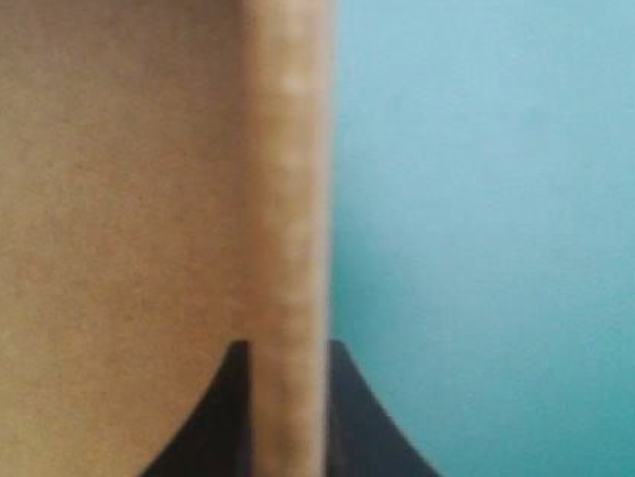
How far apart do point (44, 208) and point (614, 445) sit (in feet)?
0.724

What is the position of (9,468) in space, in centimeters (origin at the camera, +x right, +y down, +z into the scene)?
(-7.8, 5.8, 19.0)

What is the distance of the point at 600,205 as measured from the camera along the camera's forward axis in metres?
0.279

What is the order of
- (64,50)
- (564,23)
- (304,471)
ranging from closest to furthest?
(304,471)
(64,50)
(564,23)

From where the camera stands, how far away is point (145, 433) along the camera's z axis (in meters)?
0.185

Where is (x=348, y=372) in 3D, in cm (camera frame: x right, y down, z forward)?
(0.4, 1.9, 10.8)

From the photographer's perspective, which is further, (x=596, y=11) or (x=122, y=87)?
(x=596, y=11)

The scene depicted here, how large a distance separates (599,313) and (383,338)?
0.256ft

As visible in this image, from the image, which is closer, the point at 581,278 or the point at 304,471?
the point at 304,471

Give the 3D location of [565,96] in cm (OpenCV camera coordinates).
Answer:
(9.0, -5.2, 27.5)

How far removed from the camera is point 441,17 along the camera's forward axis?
0.271m

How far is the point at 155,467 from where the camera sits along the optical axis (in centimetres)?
8.2

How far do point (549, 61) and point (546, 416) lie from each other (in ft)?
0.423

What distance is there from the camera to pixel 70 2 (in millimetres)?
154

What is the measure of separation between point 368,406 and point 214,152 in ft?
0.264

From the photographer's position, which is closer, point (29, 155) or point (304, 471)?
point (304, 471)

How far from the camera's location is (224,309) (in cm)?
17.3

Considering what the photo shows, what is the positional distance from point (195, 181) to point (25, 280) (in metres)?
0.048

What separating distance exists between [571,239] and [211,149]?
0.543ft

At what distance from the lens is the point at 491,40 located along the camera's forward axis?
10.72 inches

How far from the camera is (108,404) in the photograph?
183 mm

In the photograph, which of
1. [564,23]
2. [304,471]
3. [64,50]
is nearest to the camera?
[304,471]

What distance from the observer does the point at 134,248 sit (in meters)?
0.169
